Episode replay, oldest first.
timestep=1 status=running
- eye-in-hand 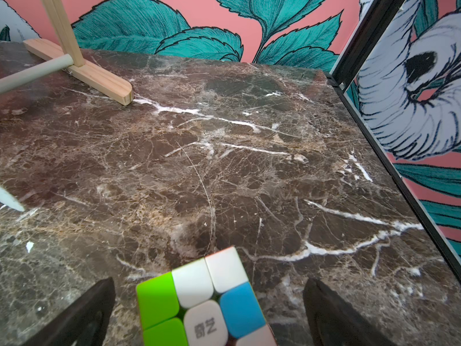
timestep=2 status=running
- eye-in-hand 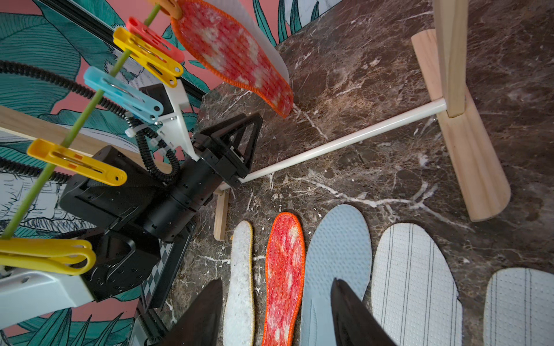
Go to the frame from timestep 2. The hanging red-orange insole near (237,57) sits 25.8 centimetres from the gripper's fingertips.
